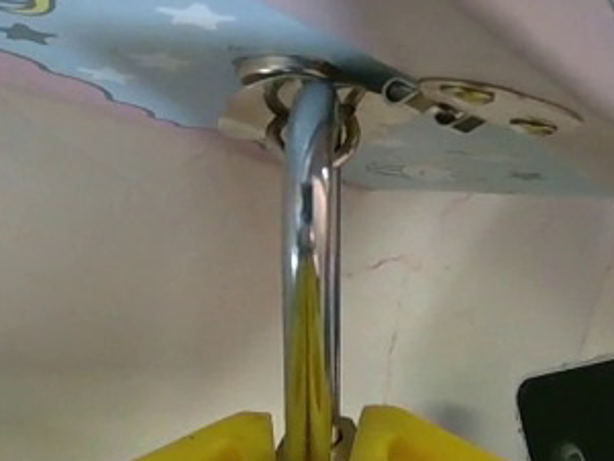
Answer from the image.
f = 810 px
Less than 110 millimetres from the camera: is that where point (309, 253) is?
yes

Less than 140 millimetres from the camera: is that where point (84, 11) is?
yes

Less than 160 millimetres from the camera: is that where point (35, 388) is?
yes

